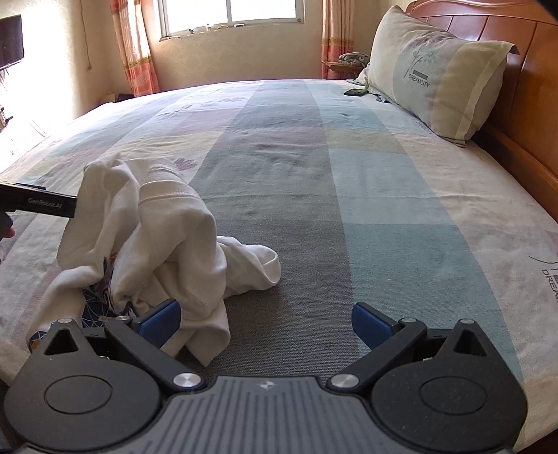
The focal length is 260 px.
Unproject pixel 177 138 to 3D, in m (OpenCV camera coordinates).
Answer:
(-0.254, -0.226, 0.622)

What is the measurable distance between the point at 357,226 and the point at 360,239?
25mm

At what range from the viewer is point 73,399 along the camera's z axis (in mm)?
36

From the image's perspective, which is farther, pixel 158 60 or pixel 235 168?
pixel 158 60

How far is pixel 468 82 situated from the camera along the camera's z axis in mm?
479

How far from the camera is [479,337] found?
6.5cm

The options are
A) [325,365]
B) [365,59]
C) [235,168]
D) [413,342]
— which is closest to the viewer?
[413,342]

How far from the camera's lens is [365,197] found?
38.3cm

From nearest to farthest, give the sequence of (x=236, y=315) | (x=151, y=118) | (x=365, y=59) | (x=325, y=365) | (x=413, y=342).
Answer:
(x=413, y=342)
(x=325, y=365)
(x=236, y=315)
(x=151, y=118)
(x=365, y=59)

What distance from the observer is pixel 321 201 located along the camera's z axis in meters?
0.376

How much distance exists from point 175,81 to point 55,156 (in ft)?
6.575

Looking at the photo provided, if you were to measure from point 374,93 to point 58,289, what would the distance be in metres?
1.272

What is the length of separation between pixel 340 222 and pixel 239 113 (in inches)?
22.98

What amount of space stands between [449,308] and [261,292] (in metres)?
0.197

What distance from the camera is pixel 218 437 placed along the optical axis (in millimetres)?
37

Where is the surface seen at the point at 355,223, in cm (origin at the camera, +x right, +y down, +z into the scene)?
(9.9, -0.5, 33.6)

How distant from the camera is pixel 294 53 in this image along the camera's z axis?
2.096 metres

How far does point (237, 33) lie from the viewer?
6.574 feet

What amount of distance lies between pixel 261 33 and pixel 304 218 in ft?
7.991

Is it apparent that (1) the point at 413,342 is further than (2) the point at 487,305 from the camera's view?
No

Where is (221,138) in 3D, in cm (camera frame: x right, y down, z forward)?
(-13.1, -20.5, 58.5)

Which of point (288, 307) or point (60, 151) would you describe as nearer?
point (288, 307)

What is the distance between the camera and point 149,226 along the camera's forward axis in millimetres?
156
